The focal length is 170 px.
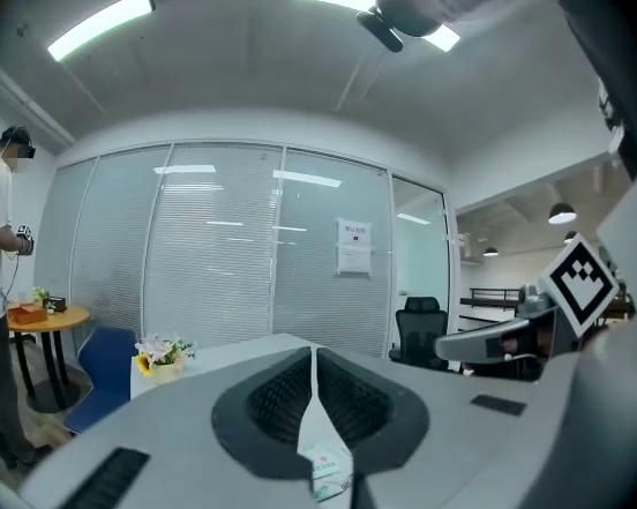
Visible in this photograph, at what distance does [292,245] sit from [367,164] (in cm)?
121.6

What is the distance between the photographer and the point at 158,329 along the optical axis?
107.9 centimetres

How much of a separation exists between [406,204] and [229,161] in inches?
76.81

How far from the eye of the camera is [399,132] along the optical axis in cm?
197.8

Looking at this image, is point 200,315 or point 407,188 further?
point 407,188

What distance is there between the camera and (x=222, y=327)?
1.228m

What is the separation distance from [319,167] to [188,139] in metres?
1.373

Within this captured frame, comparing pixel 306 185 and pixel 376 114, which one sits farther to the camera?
pixel 376 114

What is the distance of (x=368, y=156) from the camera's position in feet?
5.899

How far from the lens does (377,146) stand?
185.4 centimetres

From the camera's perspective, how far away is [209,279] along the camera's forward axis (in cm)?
125.4

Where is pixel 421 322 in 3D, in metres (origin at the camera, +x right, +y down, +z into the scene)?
(1.064, 0.693, 1.572)

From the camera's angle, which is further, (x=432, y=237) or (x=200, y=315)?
(x=432, y=237)

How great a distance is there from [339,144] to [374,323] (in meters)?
1.903

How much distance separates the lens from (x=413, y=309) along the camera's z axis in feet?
5.481

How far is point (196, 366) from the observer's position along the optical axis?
607mm

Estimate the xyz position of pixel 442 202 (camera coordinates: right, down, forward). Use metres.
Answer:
(1.744, -0.738, 2.119)

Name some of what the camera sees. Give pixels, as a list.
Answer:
- pack (328, 471)
